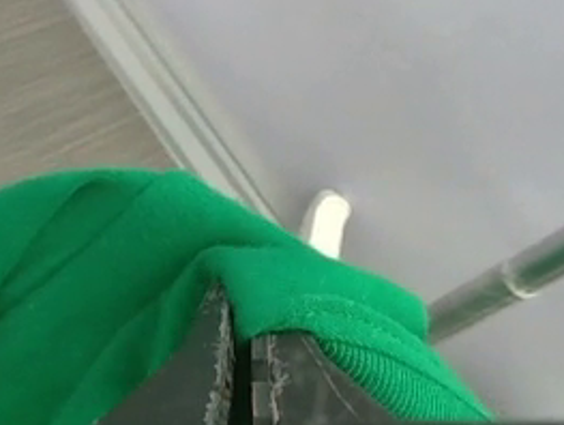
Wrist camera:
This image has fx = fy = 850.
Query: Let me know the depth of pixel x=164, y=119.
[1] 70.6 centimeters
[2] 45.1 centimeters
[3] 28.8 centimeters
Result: [1] 70.6 centimeters
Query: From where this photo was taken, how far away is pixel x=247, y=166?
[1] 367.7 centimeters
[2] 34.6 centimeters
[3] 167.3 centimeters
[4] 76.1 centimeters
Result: [4] 76.1 centimeters
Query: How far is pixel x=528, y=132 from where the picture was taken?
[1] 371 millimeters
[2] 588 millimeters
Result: [2] 588 millimeters
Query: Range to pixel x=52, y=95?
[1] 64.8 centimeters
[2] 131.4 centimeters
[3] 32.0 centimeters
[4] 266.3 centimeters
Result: [1] 64.8 centimeters
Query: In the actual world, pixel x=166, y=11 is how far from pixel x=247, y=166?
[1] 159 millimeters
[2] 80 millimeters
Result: [1] 159 millimeters
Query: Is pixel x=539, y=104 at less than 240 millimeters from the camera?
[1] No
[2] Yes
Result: [1] No
